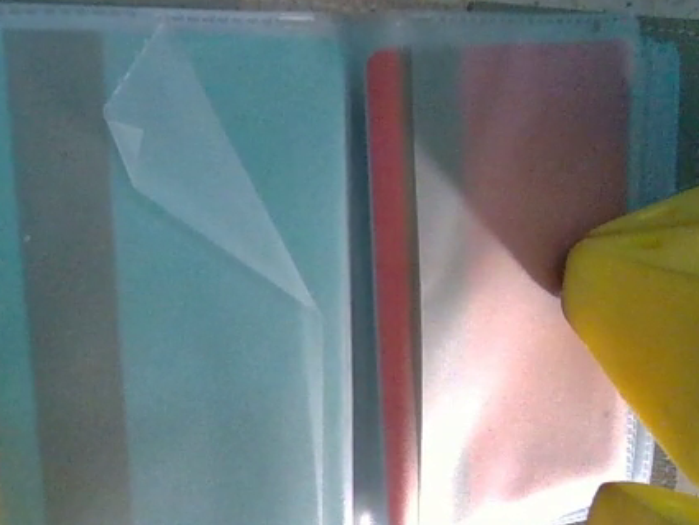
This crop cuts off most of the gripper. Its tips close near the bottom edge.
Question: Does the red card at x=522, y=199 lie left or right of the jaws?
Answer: right

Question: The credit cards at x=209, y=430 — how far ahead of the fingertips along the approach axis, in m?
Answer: about 0.010 m

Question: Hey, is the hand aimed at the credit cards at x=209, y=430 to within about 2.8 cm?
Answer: yes

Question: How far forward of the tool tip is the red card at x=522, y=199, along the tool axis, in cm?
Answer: about 3.7 cm

